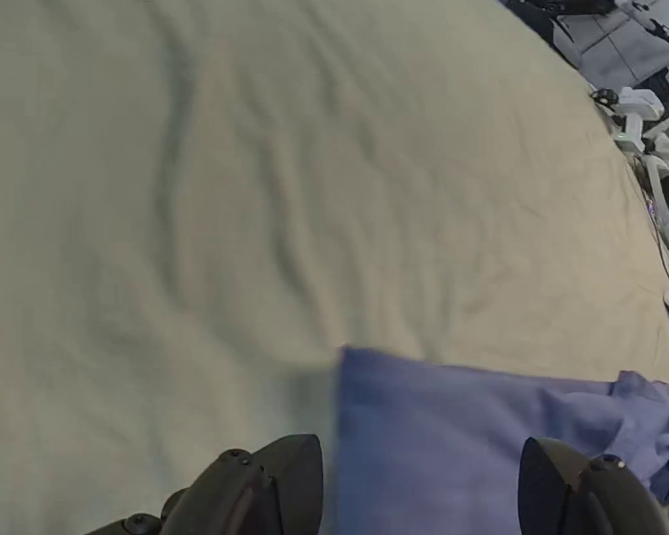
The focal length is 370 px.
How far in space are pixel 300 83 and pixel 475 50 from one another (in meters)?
0.36

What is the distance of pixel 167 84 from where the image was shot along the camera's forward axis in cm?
20.7

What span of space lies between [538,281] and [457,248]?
0.10 meters

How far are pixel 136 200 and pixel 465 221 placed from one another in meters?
0.23

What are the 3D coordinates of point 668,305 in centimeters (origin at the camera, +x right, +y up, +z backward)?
(63.4, -7.0, -51.2)

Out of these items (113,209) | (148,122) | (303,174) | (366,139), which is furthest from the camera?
(366,139)

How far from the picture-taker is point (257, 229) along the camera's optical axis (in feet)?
0.65

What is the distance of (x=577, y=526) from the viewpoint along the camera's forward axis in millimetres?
56

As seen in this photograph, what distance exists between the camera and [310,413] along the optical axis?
171 mm

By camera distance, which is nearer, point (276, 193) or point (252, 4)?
point (276, 193)

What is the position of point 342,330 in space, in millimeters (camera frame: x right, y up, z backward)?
(4, -34, -198)

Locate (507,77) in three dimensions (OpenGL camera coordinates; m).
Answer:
(0.250, 0.300, -0.484)

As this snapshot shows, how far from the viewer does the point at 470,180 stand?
0.31 m

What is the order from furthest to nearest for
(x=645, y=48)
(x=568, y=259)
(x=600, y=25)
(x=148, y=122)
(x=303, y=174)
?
1. (x=600, y=25)
2. (x=645, y=48)
3. (x=568, y=259)
4. (x=303, y=174)
5. (x=148, y=122)

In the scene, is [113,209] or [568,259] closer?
[113,209]

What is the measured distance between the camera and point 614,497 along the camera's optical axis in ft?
0.18

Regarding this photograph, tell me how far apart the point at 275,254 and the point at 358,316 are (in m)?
0.06

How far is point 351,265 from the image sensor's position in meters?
0.22

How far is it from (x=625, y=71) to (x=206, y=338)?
3317 mm

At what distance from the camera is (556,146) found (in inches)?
18.59

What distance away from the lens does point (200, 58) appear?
0.23 m

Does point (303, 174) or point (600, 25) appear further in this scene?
point (600, 25)

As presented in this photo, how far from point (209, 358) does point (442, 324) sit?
5.73 inches
